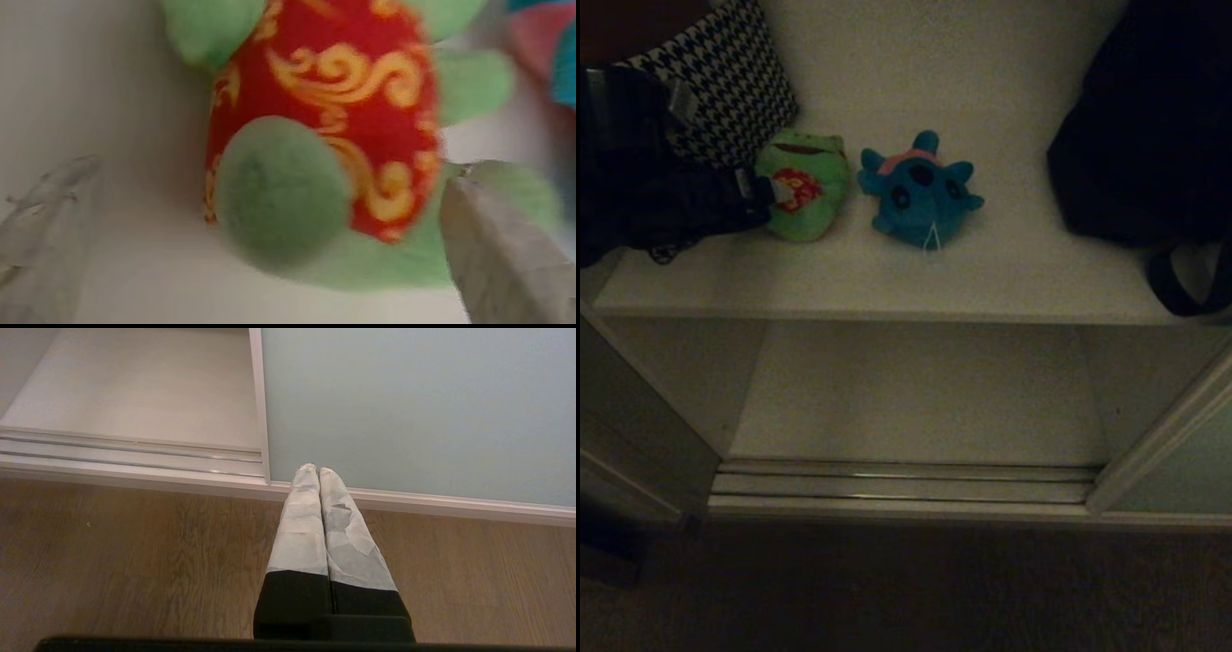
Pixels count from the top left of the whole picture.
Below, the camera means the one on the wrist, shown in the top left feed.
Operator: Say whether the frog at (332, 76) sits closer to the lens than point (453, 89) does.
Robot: Yes
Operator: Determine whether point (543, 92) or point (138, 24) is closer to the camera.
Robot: Point (138, 24)
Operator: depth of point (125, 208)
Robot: 18.5cm
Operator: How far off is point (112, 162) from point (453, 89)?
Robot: 11.8cm
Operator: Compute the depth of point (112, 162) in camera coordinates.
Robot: 18.9cm
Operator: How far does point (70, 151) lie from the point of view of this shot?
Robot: 18.8cm
